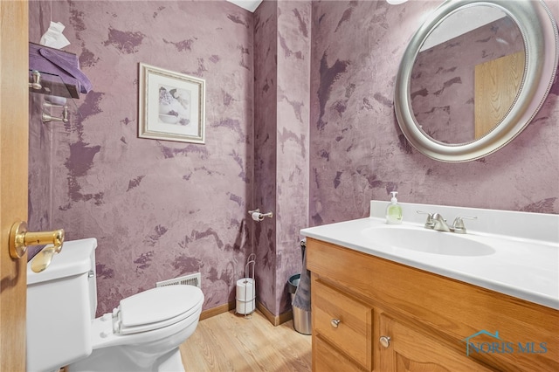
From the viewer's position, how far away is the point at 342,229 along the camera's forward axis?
102cm

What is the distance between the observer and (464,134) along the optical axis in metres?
1.03

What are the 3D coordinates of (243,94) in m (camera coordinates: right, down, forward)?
(-0.31, -0.78, 1.95)

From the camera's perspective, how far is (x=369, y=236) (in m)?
0.95

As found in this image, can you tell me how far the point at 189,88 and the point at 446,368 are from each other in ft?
6.44

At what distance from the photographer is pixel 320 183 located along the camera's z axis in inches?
68.7

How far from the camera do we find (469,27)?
1.01 metres

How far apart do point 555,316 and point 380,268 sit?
0.36m

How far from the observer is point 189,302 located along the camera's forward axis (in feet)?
3.91

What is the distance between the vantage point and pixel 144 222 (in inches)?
61.6

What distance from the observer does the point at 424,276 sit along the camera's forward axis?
624 millimetres

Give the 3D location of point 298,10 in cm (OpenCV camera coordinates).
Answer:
(14, -136, 176)

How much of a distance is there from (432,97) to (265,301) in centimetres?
175

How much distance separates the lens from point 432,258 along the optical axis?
2.13ft

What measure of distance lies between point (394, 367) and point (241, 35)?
7.57 ft

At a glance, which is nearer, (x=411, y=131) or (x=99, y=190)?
(x=411, y=131)

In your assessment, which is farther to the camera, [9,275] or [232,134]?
[232,134]

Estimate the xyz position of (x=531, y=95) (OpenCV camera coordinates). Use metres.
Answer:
(0.94, -0.34, 0.85)

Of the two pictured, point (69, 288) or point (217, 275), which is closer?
point (69, 288)

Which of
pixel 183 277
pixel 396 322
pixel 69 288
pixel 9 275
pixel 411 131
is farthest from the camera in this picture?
pixel 183 277

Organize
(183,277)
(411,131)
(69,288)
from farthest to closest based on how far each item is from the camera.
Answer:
1. (183,277)
2. (411,131)
3. (69,288)

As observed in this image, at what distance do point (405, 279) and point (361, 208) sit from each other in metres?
0.82

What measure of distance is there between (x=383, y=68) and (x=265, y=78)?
35.2 inches
